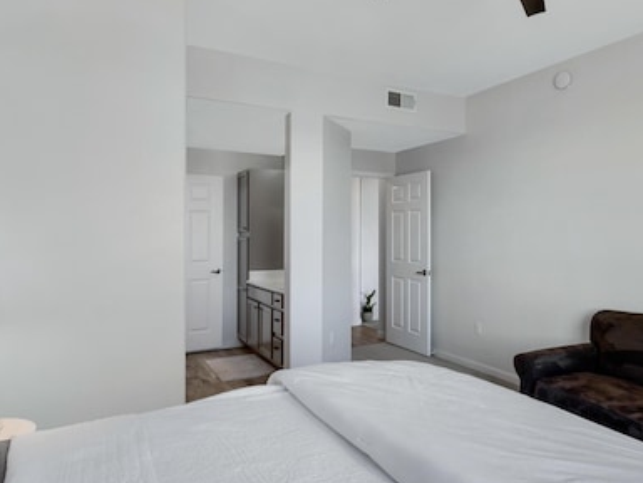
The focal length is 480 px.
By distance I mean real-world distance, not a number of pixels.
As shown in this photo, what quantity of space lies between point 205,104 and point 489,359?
10.9ft

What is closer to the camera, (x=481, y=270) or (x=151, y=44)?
(x=151, y=44)

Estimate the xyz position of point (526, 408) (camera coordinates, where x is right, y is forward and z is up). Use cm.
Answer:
(71, 157, -58)

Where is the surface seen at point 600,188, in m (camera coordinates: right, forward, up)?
(2.07, 3.30, 0.39)

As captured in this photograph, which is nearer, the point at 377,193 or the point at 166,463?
the point at 166,463

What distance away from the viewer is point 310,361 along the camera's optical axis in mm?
4104

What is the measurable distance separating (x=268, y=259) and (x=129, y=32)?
128 inches

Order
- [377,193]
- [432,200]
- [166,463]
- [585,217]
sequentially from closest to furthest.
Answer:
1. [166,463]
2. [585,217]
3. [432,200]
4. [377,193]

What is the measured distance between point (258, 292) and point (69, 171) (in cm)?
275

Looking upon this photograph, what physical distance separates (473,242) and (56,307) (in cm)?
341

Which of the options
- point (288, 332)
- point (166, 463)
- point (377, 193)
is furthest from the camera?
point (377, 193)

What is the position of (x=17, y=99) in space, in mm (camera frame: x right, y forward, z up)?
(-1396, 2500, 664)

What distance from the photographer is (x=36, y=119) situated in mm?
2526

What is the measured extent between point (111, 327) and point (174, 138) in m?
1.03

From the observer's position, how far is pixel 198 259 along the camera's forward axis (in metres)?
5.71

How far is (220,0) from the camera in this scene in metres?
2.94

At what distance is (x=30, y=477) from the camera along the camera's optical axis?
1.35 meters

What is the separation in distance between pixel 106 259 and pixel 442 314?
3418 mm

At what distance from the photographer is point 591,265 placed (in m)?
3.36

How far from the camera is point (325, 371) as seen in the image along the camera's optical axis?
6.75ft

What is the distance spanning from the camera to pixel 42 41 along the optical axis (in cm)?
254

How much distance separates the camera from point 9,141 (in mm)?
2489

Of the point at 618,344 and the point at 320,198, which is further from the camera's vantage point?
the point at 320,198
